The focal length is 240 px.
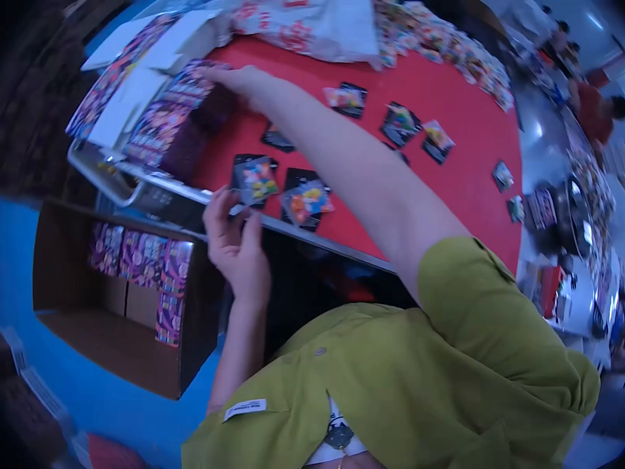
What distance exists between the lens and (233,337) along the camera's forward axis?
0.923ft

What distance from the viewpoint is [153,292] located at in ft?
2.072

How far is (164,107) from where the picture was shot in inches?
10.58

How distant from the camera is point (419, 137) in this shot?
1.379ft

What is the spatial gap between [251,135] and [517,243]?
647 millimetres

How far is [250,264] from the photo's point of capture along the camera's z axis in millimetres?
259

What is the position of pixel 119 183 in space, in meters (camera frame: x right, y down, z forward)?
(-0.564, -0.147, 0.520)

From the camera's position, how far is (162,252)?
65.4 cm

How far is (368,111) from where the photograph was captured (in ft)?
1.356

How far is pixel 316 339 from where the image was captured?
0.253 metres

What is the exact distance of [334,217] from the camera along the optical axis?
15.65 inches

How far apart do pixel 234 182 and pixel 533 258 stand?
74.0 cm

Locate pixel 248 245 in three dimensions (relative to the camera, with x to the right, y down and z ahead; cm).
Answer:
(-7.2, 1.3, 26.2)

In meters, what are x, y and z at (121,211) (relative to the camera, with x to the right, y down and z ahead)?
(-0.663, -0.080, 0.632)

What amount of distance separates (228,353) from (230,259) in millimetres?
138

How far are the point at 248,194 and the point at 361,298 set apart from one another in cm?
36.5
